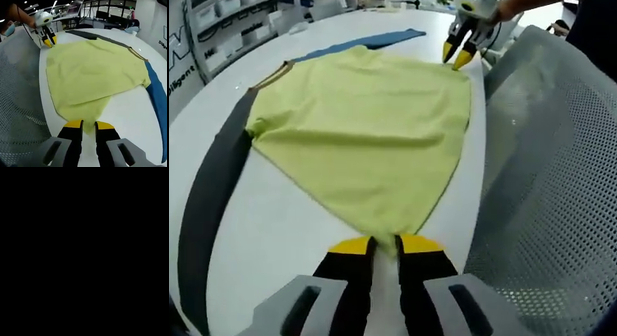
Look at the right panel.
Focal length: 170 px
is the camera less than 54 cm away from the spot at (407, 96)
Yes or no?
yes

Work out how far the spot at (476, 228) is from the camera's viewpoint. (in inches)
approx. 5.2 in

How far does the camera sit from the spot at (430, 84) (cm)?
approx. 24.8 cm

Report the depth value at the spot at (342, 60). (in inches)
approx. 11.8 in

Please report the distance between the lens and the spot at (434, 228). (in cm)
approx. 13.0 cm

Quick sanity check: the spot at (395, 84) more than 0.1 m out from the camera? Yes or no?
yes

